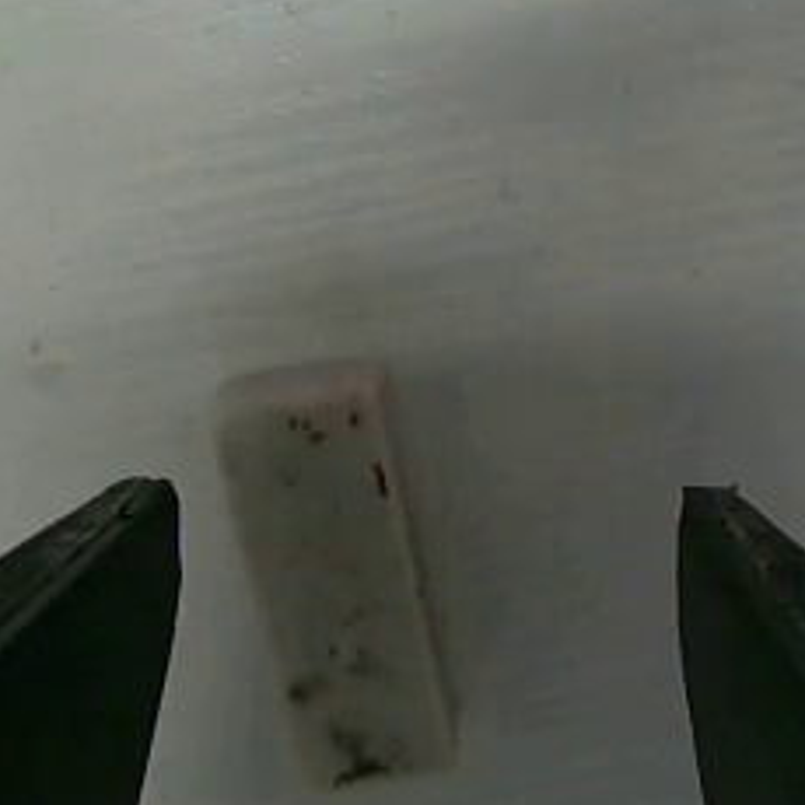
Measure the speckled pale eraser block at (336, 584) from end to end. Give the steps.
Physical span ≈ 5.4 cm
Edge pixels: (290, 368), (377, 775)
Span in pixels = √((377 − 290)² + (775 − 368)²) = 416 px
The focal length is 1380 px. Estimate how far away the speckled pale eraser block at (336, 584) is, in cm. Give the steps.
Depth = focal length × physical span / span in pixels = 1380 × 5.4 / 416 = 17.9 cm
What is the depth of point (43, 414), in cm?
17.4
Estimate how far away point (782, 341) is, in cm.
16.6
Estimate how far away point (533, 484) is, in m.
0.17
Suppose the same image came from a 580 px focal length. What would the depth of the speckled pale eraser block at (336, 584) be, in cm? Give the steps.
Depth = focal length × physical span / span in pixels = 580 × 5.4 / 416 = 7.5 cm
